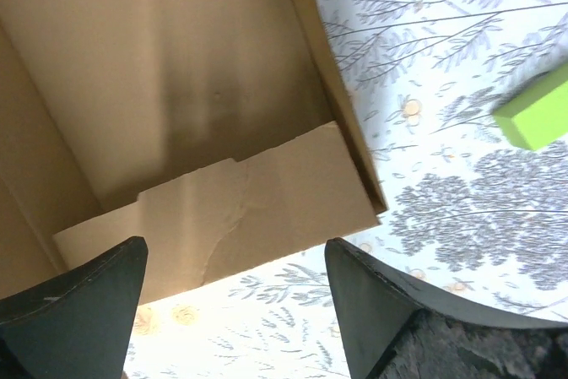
<question>is the box located at (98, 116) left of the jaws</question>
<answer>Yes.</answer>
<question>Left/right offset of the green block with respect to the end effector?</question>
<answer>Right 0.166 m.</answer>
<question>How far away along the pointing direction is the green block from the gripper fingertips?</question>
<answer>0.079 m.</answer>
